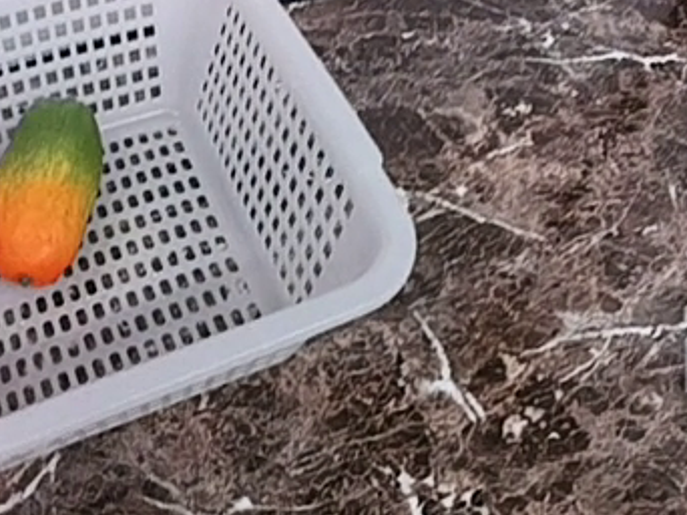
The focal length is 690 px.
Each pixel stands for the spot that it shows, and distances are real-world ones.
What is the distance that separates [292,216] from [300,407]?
93 mm

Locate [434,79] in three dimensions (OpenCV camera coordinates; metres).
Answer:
(0.065, -0.133, 0.499)

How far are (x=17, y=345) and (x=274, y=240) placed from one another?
0.478 feet

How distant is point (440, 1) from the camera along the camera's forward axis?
56.7 cm

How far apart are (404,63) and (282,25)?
0.607 feet

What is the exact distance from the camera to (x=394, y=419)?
33.6 centimetres

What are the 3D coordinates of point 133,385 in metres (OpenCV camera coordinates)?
(-0.070, 0.041, 0.219)

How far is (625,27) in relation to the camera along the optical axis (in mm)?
600

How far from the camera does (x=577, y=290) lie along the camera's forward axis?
0.400 metres

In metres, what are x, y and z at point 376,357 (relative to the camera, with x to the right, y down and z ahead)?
(0.017, 0.052, 0.356)

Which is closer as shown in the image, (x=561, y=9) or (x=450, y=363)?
(x=450, y=363)

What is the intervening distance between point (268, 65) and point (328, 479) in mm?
203

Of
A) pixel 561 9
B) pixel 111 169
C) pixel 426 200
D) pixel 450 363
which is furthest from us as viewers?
pixel 561 9

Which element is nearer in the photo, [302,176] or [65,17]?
[302,176]

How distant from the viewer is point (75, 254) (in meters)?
0.333

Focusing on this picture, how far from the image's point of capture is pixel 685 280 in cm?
41.8

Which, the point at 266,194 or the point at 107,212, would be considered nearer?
the point at 266,194

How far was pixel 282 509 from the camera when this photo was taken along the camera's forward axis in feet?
0.992

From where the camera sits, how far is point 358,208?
28.5 cm

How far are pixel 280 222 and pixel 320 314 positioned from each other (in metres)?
0.110

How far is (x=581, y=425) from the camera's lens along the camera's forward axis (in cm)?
34.7

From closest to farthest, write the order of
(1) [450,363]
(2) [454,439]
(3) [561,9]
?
(2) [454,439], (1) [450,363], (3) [561,9]

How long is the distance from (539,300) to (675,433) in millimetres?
112
